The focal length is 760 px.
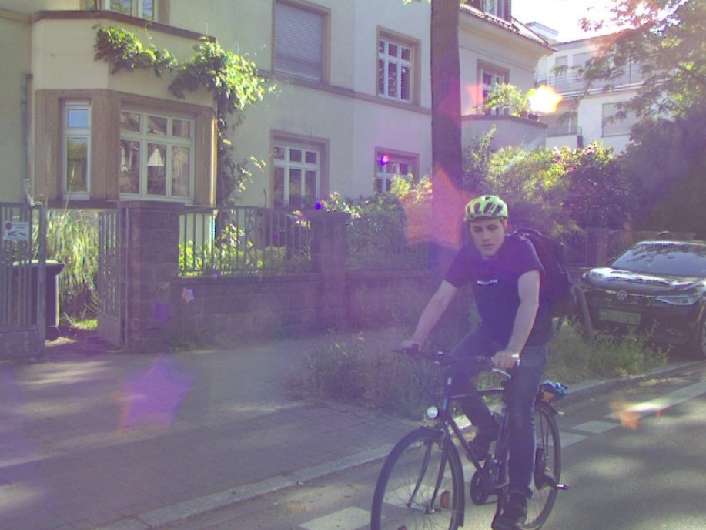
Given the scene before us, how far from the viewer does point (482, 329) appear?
4.24 m

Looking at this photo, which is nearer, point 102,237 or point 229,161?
point 102,237

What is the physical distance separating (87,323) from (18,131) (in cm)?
426

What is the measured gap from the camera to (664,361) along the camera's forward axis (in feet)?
35.6

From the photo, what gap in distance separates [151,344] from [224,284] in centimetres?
138

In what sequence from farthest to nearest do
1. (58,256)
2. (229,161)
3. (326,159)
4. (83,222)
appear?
(326,159) > (229,161) > (83,222) > (58,256)

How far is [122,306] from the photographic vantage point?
908 cm

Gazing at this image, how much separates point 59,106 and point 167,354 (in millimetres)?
6157

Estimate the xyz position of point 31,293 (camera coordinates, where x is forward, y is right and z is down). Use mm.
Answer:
(8007, -3528, 311)

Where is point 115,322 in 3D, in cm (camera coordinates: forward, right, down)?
(935, -301, 70)

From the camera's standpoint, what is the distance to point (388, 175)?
848 inches

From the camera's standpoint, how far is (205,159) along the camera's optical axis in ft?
47.6

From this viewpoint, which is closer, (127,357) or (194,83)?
(127,357)

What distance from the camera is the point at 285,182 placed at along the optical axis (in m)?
18.3

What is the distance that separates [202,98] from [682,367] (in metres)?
9.13

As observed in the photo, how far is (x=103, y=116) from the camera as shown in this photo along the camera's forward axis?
502 inches

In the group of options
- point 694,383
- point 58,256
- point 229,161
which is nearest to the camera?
point 694,383

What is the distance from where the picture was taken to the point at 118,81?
12899 mm

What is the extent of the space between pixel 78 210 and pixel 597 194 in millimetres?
17127

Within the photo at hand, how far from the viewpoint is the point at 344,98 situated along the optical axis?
1966 cm

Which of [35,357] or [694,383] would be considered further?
[694,383]

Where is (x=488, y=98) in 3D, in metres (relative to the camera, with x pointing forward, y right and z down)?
(23.98, 4.03, -4.88)

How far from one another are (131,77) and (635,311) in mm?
8913
